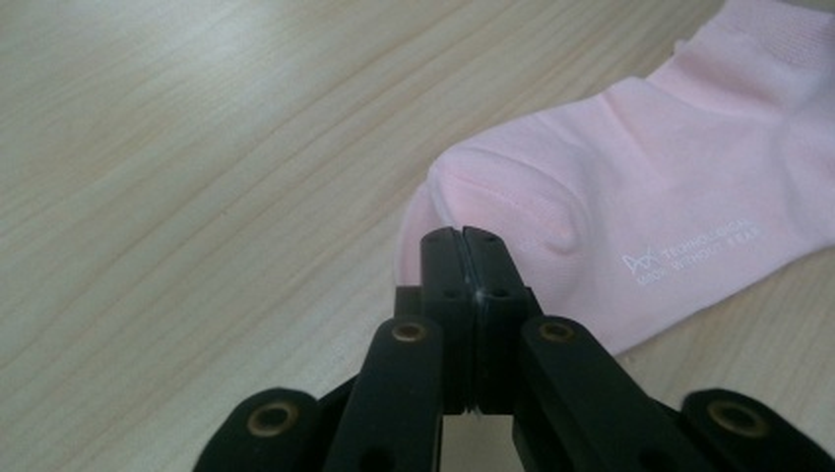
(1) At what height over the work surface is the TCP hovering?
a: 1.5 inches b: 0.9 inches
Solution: b
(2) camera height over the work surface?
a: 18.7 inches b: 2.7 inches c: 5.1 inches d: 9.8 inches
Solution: c
